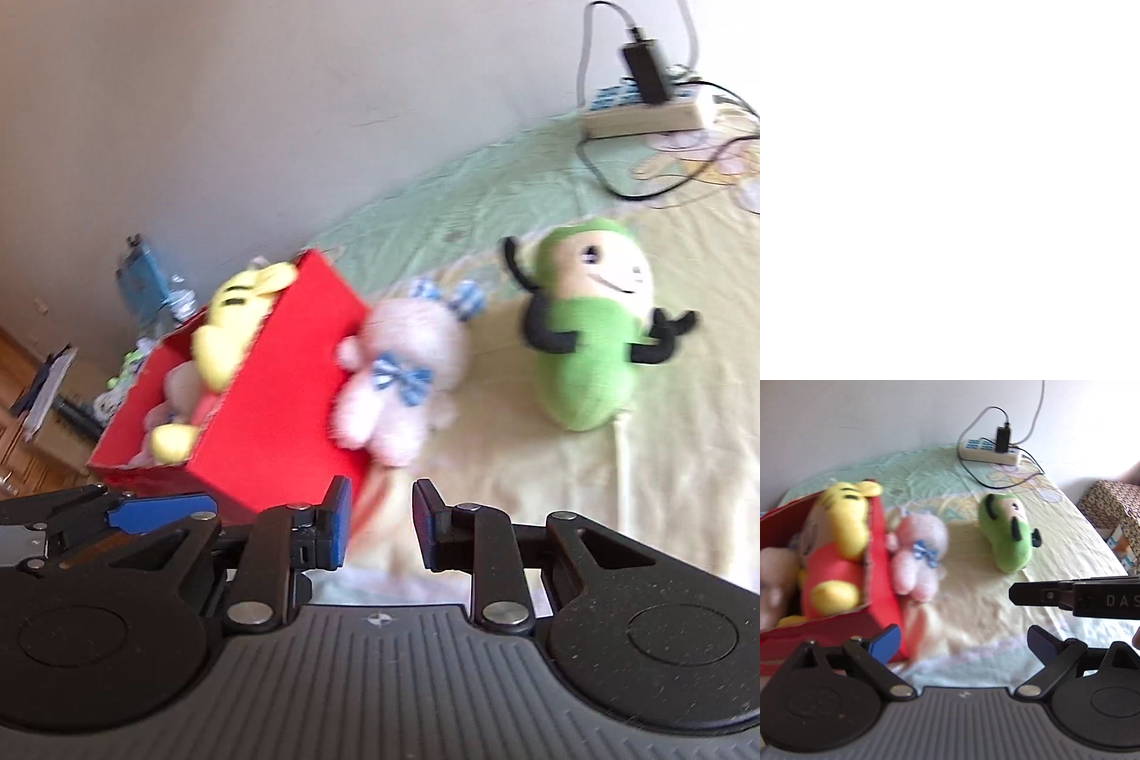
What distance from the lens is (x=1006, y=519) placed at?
0.291 metres

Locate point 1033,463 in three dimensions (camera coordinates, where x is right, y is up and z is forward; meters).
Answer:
(0.233, 0.307, 0.540)

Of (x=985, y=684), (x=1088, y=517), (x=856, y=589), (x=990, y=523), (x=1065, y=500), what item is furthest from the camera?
(x=1088, y=517)

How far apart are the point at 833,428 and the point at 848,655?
66.9 centimetres

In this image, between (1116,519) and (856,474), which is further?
(1116,519)

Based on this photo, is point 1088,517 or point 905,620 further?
point 1088,517

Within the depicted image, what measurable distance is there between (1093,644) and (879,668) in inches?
10.98

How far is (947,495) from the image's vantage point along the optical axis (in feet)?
1.449

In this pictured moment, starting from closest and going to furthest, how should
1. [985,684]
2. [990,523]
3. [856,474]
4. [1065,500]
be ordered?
1. [985,684]
2. [990,523]
3. [1065,500]
4. [856,474]

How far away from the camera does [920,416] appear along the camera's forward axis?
52.5 cm

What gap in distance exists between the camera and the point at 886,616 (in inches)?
7.42

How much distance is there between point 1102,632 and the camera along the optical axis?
9.60 inches

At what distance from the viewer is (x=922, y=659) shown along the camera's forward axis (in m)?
0.242

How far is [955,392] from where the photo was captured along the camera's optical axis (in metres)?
0.481

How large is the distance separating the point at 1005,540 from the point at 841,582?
212mm

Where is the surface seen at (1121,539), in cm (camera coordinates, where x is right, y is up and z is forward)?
(84.0, 15.8, 82.2)

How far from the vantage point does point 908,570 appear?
0.857ft

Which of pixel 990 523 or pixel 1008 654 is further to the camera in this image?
pixel 990 523

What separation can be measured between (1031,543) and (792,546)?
35.6 centimetres

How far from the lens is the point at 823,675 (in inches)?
2.35

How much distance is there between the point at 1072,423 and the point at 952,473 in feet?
1.840

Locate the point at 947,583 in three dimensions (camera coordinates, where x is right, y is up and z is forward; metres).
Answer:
(-0.004, -0.019, 0.308)

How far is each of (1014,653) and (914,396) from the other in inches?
26.11
